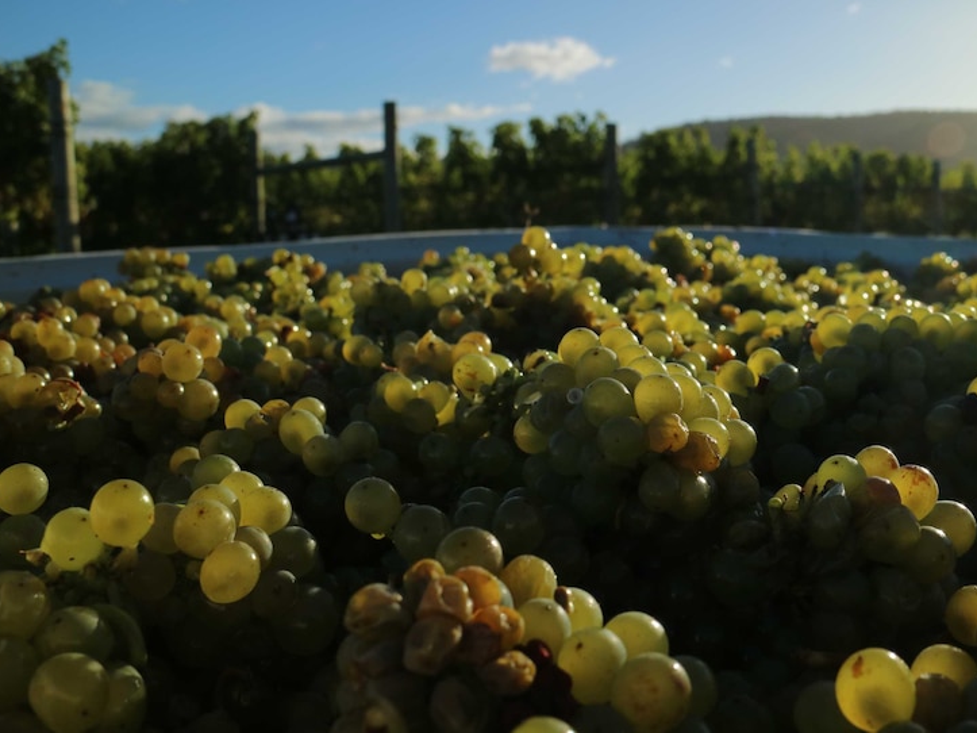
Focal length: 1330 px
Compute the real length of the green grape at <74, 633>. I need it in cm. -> 1.4 centimetres or so.
